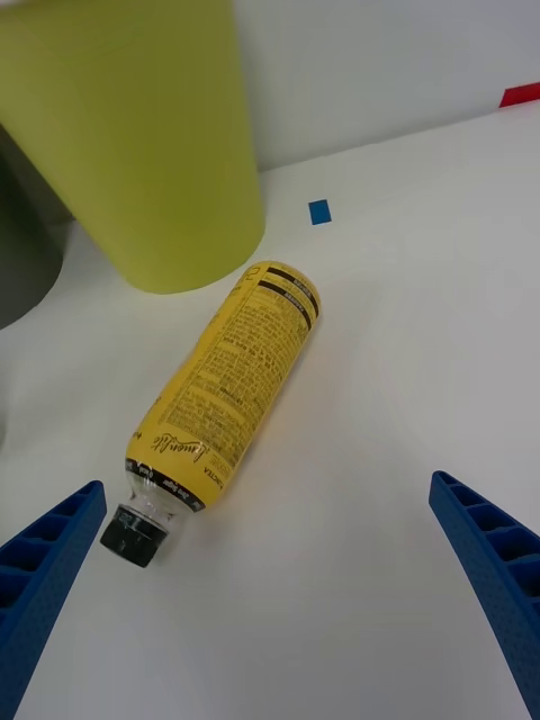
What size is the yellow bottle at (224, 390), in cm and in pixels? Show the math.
Real size ≈ 20.2 cm
Edges: (119, 553), (300, 274)
Size in pixels = √((300 − 119)² + (553 − 274)²) = 333 px
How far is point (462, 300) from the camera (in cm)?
33.4
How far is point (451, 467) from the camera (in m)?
0.26
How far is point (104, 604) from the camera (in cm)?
25.5
